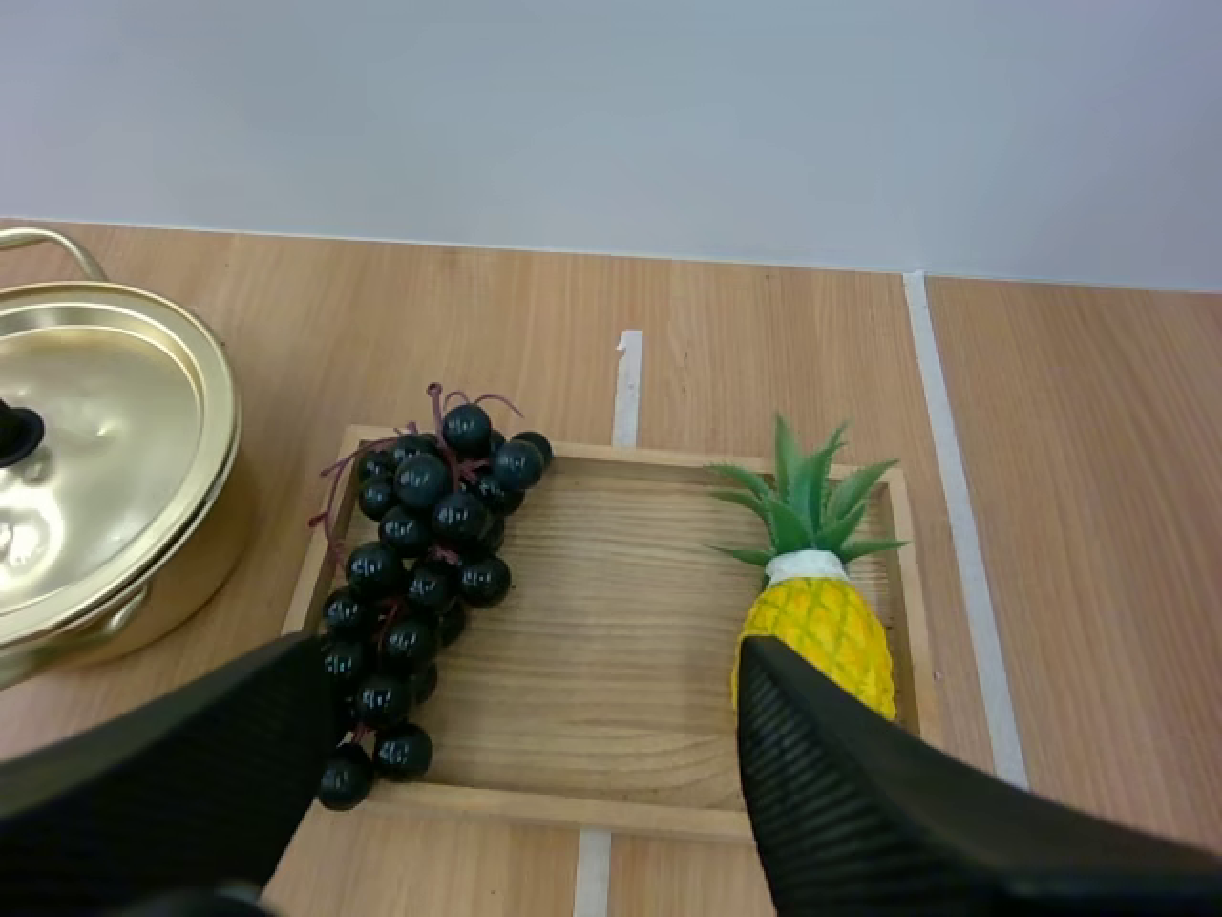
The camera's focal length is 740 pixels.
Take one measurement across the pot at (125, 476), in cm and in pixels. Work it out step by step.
Real span ≈ 15.7 cm
Edges: (126, 287), (126, 652)
Span in the image = 652 - 287 = 365 px
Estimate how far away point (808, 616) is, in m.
0.260
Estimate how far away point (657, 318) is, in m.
0.416
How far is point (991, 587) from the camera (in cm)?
33.6
